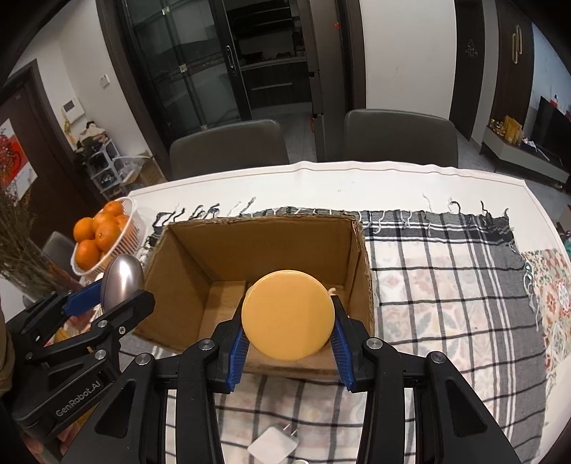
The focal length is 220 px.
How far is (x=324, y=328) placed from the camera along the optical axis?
8.6 centimetres

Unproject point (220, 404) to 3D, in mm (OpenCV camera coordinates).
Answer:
(-96, 224, 241)

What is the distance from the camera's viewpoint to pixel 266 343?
0.277ft

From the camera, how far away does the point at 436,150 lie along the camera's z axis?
489mm

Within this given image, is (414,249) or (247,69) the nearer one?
(414,249)

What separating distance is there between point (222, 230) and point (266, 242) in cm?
5.3

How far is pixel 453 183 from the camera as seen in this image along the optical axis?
0.429 meters

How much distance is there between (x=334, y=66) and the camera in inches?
40.46

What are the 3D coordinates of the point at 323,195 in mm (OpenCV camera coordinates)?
(72, -106, 454)

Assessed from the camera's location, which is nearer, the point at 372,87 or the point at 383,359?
the point at 383,359

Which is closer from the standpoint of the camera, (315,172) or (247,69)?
(315,172)

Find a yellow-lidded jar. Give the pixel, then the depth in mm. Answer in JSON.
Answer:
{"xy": [288, 316], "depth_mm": 86}

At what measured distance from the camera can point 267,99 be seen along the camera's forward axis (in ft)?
8.769

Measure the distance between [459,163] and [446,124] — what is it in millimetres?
1724

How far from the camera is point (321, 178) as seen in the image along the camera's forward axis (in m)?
0.491

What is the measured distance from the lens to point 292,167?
535mm

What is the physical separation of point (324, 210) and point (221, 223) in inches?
9.50

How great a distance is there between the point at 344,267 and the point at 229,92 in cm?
139.8
